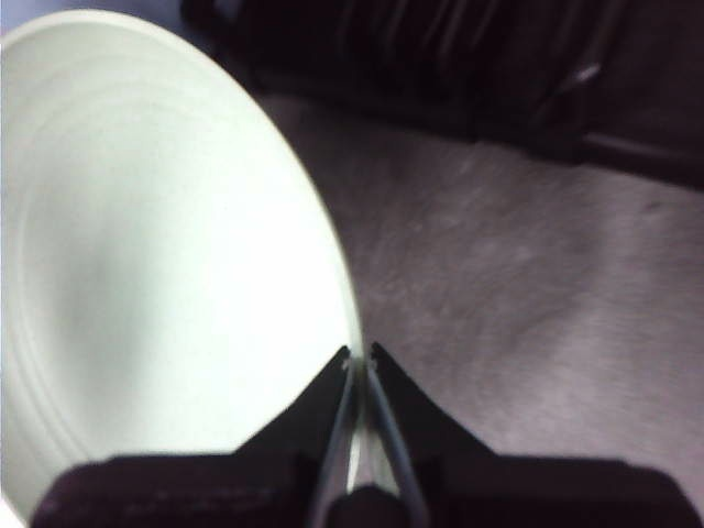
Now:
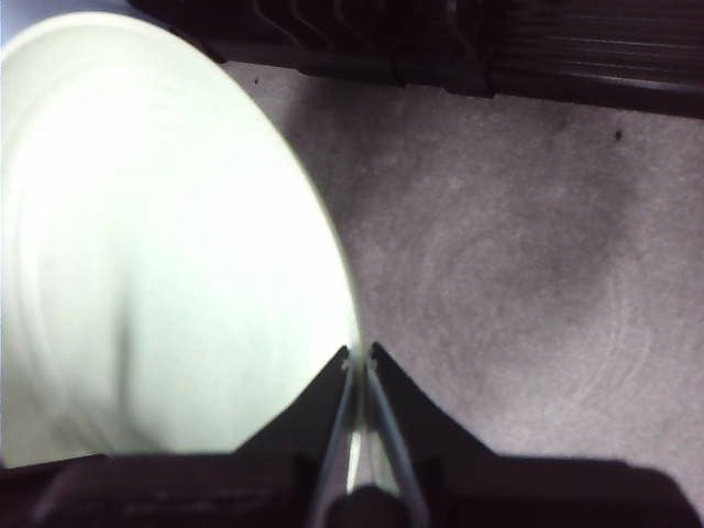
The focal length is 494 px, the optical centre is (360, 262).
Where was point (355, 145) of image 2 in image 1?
[411, 199]
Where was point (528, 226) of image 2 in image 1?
[607, 308]
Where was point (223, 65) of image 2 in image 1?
[267, 98]
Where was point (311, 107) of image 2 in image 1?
[364, 153]
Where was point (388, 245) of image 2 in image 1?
[441, 311]
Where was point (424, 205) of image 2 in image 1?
[486, 271]
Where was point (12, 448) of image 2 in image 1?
out of view
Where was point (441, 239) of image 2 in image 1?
[504, 311]
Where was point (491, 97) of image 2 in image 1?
[573, 167]
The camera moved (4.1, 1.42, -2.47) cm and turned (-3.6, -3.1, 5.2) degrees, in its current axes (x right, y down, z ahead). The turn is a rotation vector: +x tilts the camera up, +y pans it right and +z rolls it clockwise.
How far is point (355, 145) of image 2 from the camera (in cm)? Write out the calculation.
Same point in image 1: (411, 199)
Lens distortion: small
Corrected for the turn = (411, 199) rotated by (3.6, 3.1, -5.2) degrees = (431, 161)
Shift in x = 431 − 355 = 76 px
Pixels from centre = 431 − 360 = 71 px
Depth = (focal length × move right − pixels from centre × move ahead) ÷ shift = (494 × 4.1 − 71 × (-2.47)) ÷ 76 = (2025.4 − (-175.37)) ÷ 76 = 2200.77 ÷ 76 = 29.0 cm
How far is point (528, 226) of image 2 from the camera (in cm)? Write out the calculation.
Same point in image 1: (607, 308)
Lens distortion: small
Corrected for the turn = (607, 308) rotated by (3.6, 3.1, -5.2) degrees = (643, 253)
Shift in x = 643 − 528 = 115 px
Pixels from centre = 643 − 360 = 283 px
Depth = (focal length × move right − pixels from centre × move ahead) ÷ shift = (494 × 4.1 − 283 × (-2.47)) ÷ 115 = (2025.4 − (-699.01)) ÷ 115 = 2724.41 ÷ 115 = 23.7 cm
